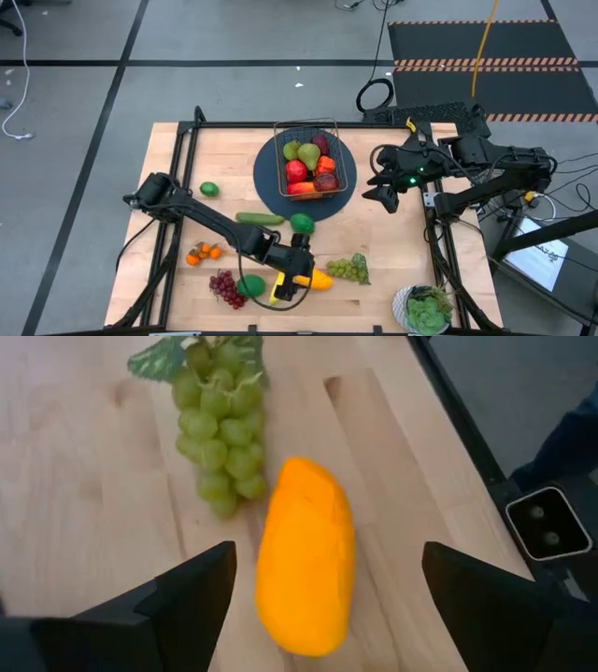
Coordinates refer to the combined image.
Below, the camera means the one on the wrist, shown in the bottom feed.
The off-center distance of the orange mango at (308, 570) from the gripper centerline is 7 millimetres left.
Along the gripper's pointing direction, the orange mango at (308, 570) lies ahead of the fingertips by 39 millimetres.
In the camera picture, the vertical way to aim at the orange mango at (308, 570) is down.
